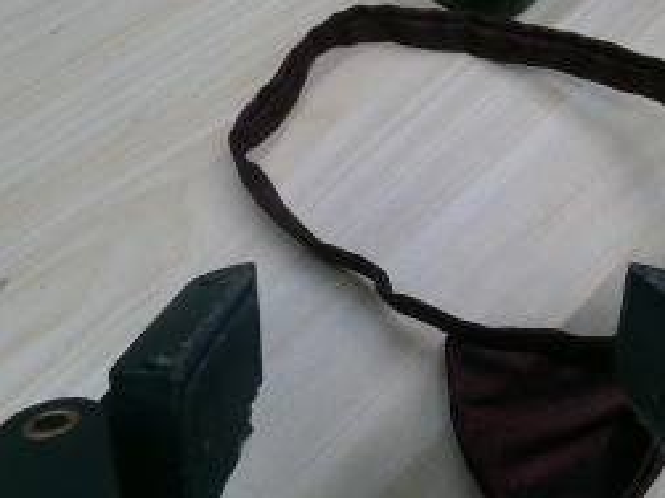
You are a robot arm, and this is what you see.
1. The strap near x=570, y=62 from the bow near x=544, y=427, distance?
0.120 meters.
2. Let me know the depth of the strap near x=570, y=62.
0.184 meters.
3. How far is the bow near x=544, y=427 from me, looking through this camera?
0.129 meters.
4. Which one is more in the foreground, point x=319, y=467 or point x=541, y=252?
Point x=319, y=467.
5. distance point x=541, y=252 and point x=319, y=467
0.085 meters.
6. Point x=194, y=274 is how far from the camera?
0.169 meters.
